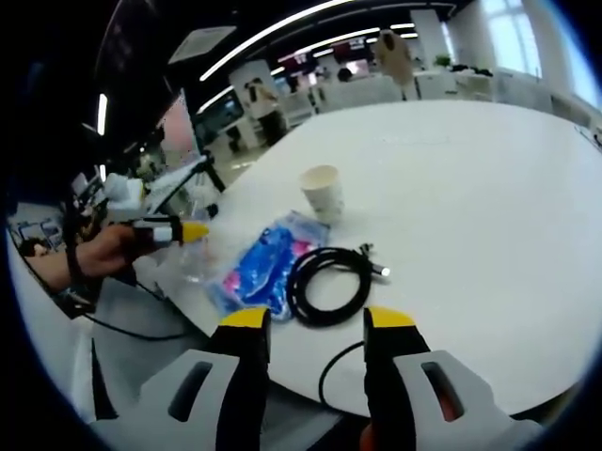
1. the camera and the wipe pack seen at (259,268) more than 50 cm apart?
No.
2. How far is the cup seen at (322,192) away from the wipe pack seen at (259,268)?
Approximately 14.0 cm.
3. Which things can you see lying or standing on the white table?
A cup, a blue plastic packet and a black cable
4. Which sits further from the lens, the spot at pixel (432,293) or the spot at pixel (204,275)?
The spot at pixel (204,275).
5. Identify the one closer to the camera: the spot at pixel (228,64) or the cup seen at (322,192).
The cup seen at (322,192).
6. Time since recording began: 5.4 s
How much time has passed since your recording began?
5.4 s
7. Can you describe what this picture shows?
A gripper with yellow-tipped fingers is over a white table holding a few small items, in an office with people in the background and someone's hand at the left.
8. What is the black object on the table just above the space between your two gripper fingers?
It is a coiled black cable.
